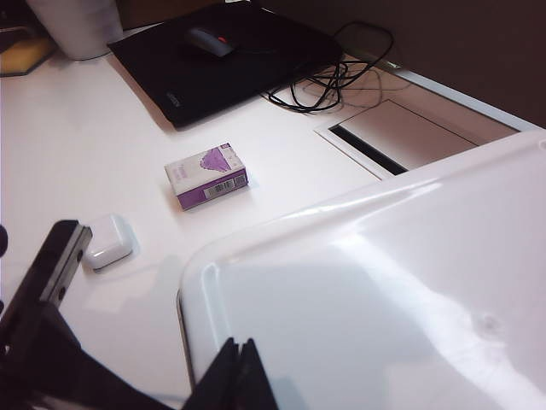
white-and-purple box position in the image: 207,175
depth diff the spot at pixel 120,76 - the spot at pixel 392,164: 10.7 inches
the white oblong case z distance from camera: 14.2 inches
pixel of the mouse: 209,38
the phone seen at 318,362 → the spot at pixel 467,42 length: Not in view
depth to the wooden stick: Not found
